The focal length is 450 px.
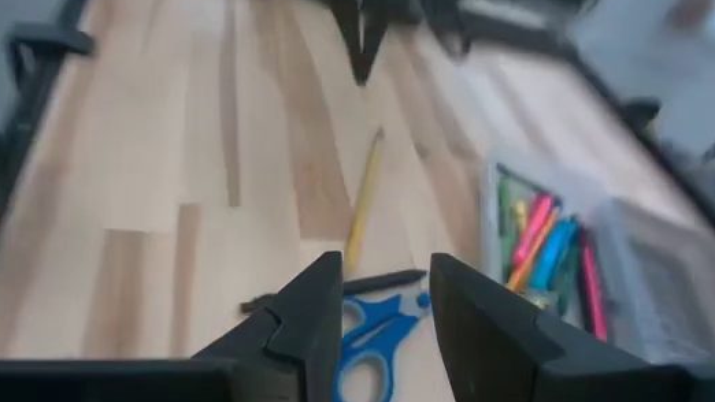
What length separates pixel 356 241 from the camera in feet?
1.142

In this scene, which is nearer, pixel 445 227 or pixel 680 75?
pixel 445 227

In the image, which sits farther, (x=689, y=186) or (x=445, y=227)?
(x=689, y=186)

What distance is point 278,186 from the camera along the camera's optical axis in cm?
35.6

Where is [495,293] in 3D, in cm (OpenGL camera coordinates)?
(2.5, -1.7, -8.2)

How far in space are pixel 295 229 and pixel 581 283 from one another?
9.97 inches

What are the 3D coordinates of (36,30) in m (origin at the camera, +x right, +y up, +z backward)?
(-0.270, 0.143, -0.360)

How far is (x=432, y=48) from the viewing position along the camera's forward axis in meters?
0.632

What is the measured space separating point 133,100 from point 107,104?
0.020 m

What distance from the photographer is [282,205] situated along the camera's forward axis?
345 mm

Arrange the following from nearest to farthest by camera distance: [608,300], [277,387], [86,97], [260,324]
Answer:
[277,387] → [260,324] → [86,97] → [608,300]

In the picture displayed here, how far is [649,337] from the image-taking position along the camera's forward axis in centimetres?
34.2

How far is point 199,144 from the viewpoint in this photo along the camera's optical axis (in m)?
0.355

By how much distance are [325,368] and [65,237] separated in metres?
0.257

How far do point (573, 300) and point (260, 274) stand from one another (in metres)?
0.263

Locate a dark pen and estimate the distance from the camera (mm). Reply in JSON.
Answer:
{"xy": [385, 280], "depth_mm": 327}

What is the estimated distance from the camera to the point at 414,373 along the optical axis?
29.2 cm

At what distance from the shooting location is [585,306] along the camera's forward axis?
0.375 m
